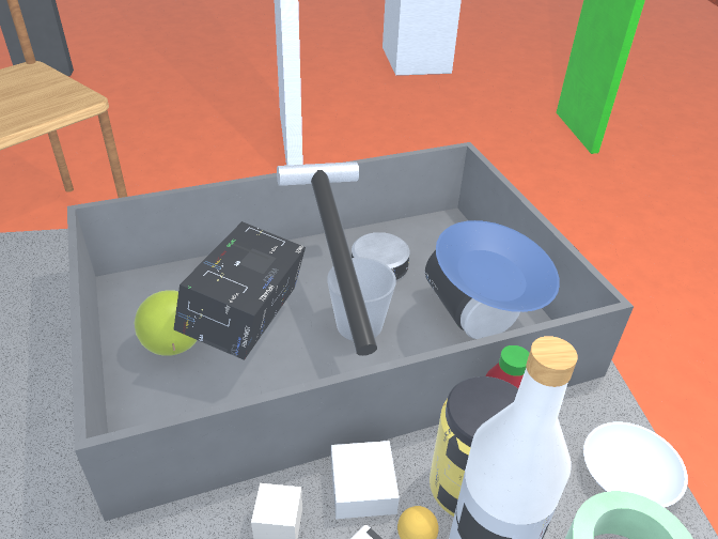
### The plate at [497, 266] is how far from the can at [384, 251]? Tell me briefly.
Estimated: 180 mm.

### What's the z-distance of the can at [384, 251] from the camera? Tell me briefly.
It's roughly 931 mm from the lens.

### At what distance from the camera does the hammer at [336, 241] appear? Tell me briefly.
801 mm from the camera.

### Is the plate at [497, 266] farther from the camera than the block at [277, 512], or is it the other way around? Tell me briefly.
The more distant is the plate.

